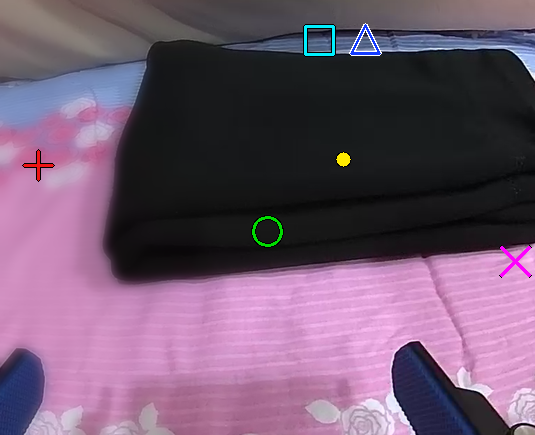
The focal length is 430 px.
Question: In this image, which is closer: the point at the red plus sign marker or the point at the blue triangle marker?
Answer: point at the red plus sign marker

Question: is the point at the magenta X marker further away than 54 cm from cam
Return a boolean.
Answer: false

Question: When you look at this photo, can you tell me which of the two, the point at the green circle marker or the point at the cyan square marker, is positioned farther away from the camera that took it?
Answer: point at the cyan square marker

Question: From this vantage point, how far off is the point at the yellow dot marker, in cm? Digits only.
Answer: 22.9

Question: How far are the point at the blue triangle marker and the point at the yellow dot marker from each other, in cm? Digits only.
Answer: 27.7

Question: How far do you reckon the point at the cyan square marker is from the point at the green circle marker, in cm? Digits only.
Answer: 30.7

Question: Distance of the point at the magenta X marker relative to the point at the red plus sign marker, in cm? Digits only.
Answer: 35.2

